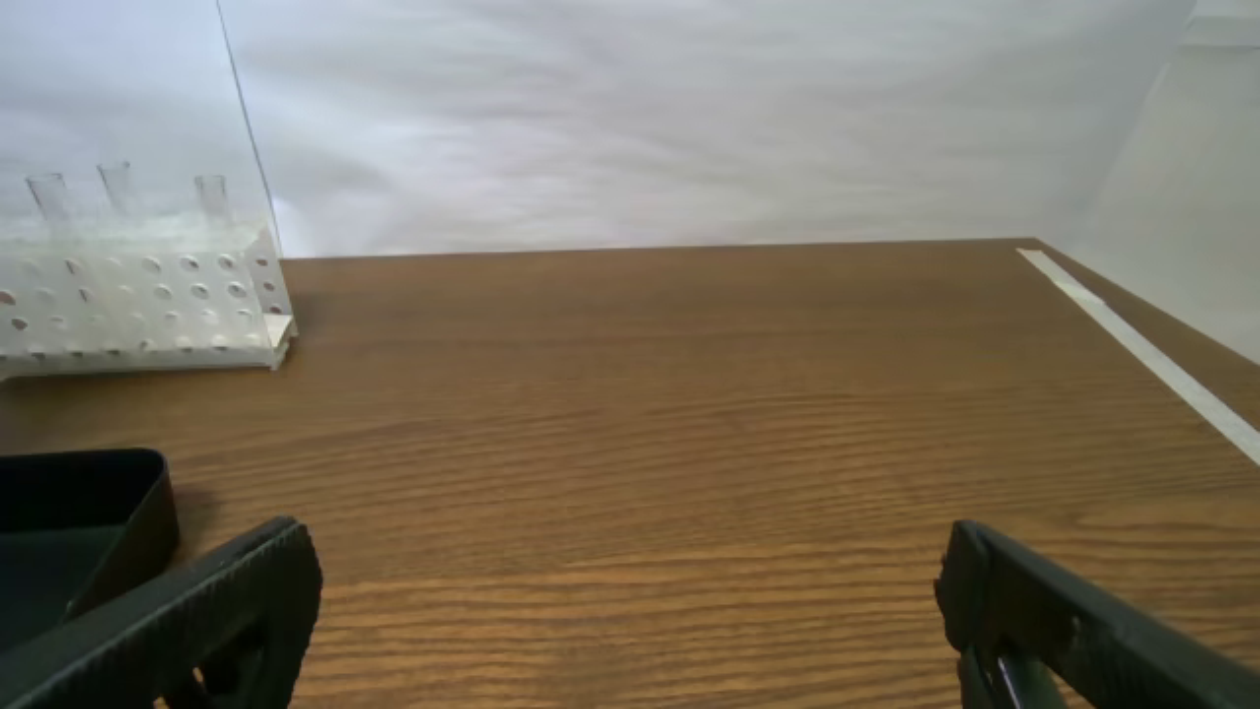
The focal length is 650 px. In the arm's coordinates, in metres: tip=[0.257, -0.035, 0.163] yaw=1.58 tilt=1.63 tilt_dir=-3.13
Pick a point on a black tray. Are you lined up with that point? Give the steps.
Black tray: pixel (89, 528)
Where the gripper would land, going straight down: below the image
Offset right in the image ≈ -0.272 m
Offset up in the image ≈ 0.140 m
Image right, in the arm's axes = (cos(yaw), sin(yaw)) = (cos(1.58), sin(1.58)) = (-0.009, 1.000)
Image up, in the arm's axes = (-sin(yaw), cos(yaw)) = (-1.000, -0.009)
Move = offset right × image right + offset up × image up = -0.272 × (-0.009, 1.000) + 0.140 × (-1.000, -0.009) = (-0.138, -0.273) m
New position = tip + move = (0.257, -0.035) + (-0.138, -0.273) = (0.119, -0.308) m
Length of the move = √((-0.138)² + (-0.273)²) = 0.306 m
Lined up (within 0.02 m)? 0.306 ≥ 0.02, so no
